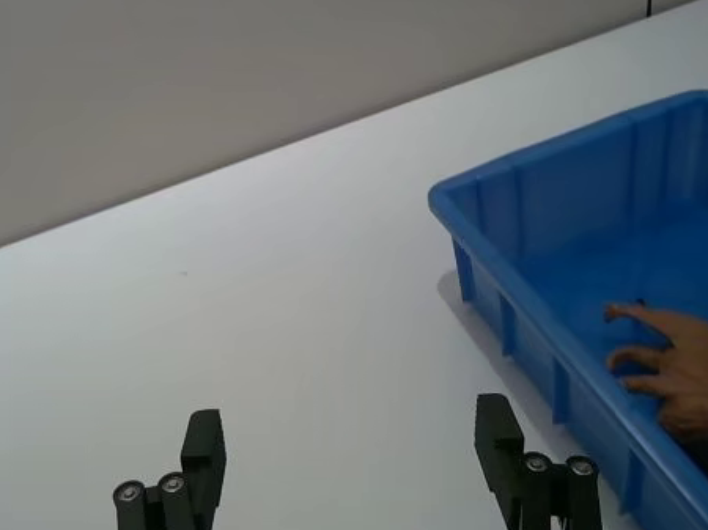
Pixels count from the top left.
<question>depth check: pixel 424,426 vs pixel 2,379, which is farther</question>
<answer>Pixel 2,379.</answer>
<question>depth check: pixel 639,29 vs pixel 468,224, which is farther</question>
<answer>Pixel 639,29.</answer>
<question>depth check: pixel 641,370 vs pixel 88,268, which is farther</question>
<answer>Pixel 88,268.</answer>
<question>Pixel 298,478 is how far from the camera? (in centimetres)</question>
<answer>30.0 cm.</answer>
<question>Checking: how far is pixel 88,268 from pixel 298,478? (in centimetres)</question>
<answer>25.7 cm.</answer>
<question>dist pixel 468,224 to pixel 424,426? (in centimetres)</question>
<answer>10.0 cm.</answer>
